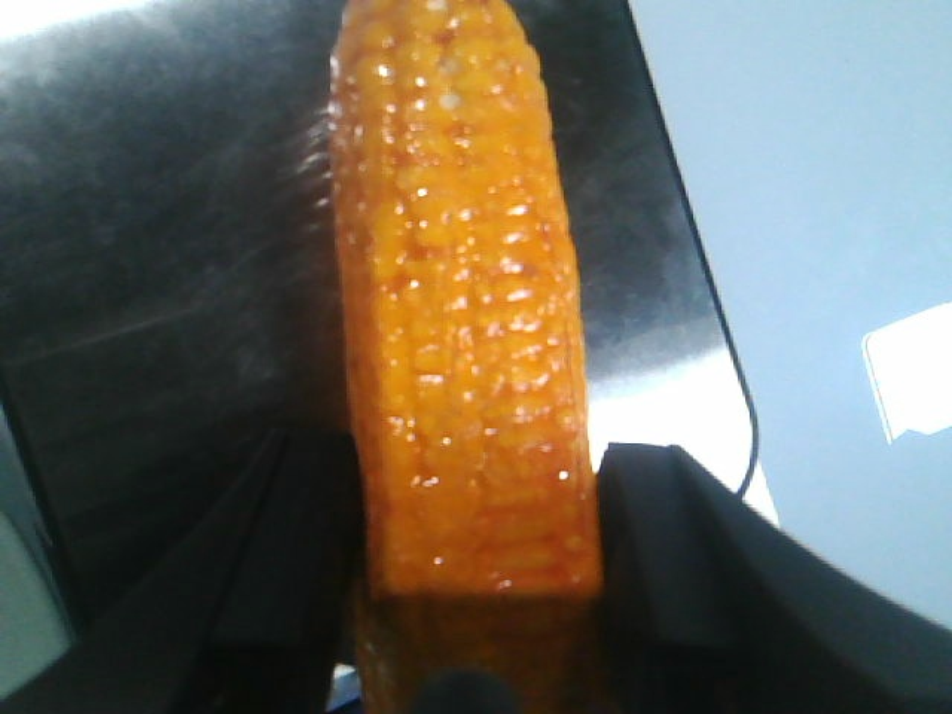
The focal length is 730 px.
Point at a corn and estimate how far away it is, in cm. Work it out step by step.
Pixel: (457, 256)
Edge pixels: (345, 307), (578, 289)
Span in pixels = √((578 − 345)² + (307 − 289)²) = 234 px
True span ≈ 3.3 cm
Depth = focal length × true span / span in pixels = 730 × 3.3 / 234 = 10.3 cm
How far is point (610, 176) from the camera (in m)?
0.15
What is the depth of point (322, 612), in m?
0.09
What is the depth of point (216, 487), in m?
0.13
